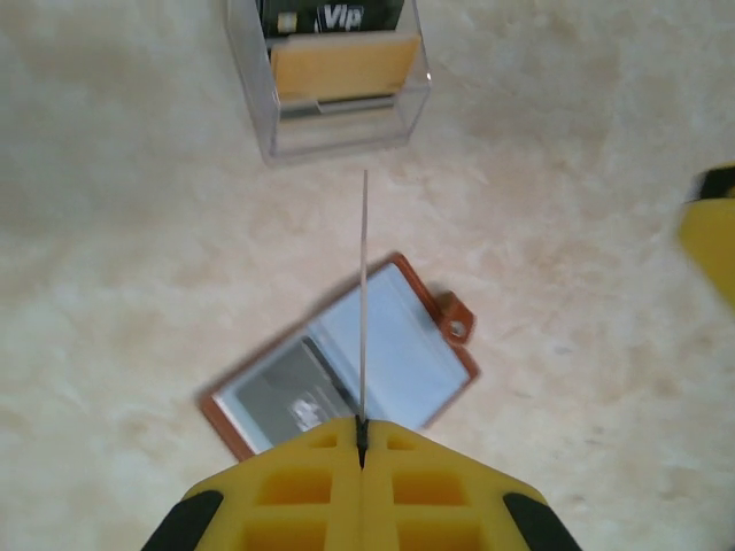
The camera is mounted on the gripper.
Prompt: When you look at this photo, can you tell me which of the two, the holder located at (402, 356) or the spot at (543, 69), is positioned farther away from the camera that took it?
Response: The spot at (543, 69).

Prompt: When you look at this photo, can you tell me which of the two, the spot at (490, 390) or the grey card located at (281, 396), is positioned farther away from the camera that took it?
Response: The spot at (490, 390).

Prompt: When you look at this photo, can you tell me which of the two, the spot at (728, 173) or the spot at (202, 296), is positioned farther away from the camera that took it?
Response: The spot at (202, 296).

